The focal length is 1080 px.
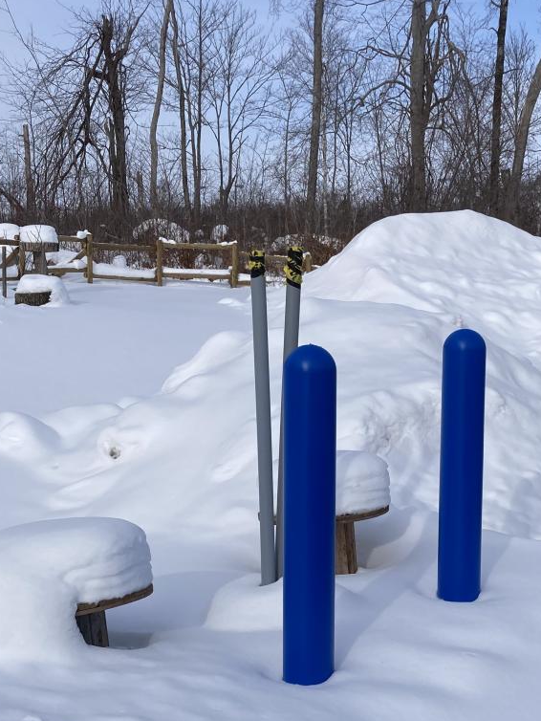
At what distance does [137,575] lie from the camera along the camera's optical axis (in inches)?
144

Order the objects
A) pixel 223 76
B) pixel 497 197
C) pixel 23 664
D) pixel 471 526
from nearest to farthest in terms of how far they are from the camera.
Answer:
pixel 23 664 < pixel 471 526 < pixel 497 197 < pixel 223 76

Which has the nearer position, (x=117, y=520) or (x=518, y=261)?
(x=117, y=520)

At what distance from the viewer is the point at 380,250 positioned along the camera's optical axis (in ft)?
52.2

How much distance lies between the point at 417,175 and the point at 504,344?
1040 centimetres

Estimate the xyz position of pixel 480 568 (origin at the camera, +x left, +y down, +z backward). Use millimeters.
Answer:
(-938, 926, -4739)

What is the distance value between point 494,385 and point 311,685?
4592 mm

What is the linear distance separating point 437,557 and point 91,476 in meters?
3.16

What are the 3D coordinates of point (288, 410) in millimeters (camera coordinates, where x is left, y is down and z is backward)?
(-56, 159, -3427)

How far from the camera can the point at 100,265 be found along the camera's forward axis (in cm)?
2469

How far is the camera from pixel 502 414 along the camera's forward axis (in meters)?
7.62

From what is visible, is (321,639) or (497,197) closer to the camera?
(321,639)

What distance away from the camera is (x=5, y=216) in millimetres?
31319

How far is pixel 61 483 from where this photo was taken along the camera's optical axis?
24.8 feet

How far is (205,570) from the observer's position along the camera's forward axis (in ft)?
17.1

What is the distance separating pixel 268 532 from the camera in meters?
4.38

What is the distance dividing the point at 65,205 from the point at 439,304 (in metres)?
19.1

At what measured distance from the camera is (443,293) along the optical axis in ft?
49.8

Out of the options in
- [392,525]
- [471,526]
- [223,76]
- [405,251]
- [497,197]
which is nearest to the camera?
[471,526]

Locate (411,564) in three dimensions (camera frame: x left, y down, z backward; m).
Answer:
(-0.67, 0.97, -5.09)

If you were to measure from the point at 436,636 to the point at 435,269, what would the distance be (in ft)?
39.7

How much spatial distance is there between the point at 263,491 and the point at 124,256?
23114 mm

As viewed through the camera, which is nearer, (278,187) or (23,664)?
(23,664)
